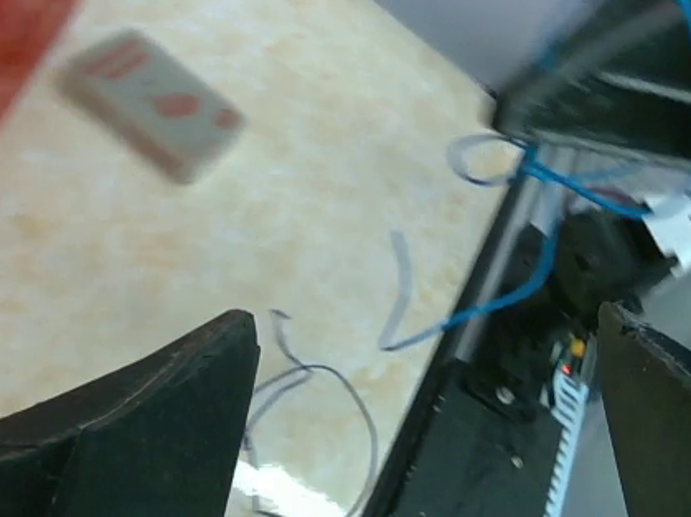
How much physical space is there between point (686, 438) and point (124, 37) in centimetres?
48.3

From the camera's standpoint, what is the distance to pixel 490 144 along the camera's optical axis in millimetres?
662

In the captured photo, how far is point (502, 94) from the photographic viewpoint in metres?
0.197

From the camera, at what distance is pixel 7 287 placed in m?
0.399

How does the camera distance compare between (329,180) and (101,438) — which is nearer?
(101,438)

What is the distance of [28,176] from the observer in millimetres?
434

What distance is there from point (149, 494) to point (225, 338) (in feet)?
0.123

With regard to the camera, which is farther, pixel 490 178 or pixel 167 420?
pixel 490 178

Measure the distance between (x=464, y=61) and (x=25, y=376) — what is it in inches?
22.86

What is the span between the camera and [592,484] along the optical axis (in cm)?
51.4

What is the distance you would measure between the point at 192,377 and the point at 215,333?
0.055ft

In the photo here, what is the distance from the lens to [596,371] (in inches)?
22.16

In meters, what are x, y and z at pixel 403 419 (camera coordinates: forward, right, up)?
(0.472, 0.043, -0.117)

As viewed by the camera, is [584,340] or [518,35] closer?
[584,340]

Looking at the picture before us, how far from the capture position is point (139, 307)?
1.400 ft

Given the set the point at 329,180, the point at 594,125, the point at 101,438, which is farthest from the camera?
the point at 329,180

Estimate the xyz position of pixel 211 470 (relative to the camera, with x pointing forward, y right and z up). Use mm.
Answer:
(123, -24, -39)

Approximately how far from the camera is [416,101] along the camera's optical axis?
63.9 centimetres

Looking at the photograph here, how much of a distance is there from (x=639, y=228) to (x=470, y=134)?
248 millimetres

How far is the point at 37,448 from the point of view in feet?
0.243

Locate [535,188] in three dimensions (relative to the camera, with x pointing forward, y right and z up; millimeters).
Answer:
(649, 197, 73)

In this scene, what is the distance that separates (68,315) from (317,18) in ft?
1.230

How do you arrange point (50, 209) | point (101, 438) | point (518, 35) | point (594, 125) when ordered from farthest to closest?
point (518, 35), point (50, 209), point (594, 125), point (101, 438)
